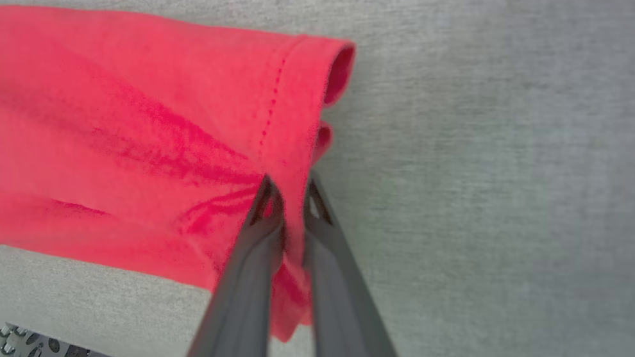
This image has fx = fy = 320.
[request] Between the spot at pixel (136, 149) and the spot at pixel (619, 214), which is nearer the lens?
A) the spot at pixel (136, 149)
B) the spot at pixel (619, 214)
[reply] B) the spot at pixel (619, 214)
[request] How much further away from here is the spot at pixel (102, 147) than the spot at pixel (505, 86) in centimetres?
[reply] 2.3cm
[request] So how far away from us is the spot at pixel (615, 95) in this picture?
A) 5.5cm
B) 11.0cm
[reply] B) 11.0cm
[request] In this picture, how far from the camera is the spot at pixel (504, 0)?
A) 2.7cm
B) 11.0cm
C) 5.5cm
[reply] B) 11.0cm
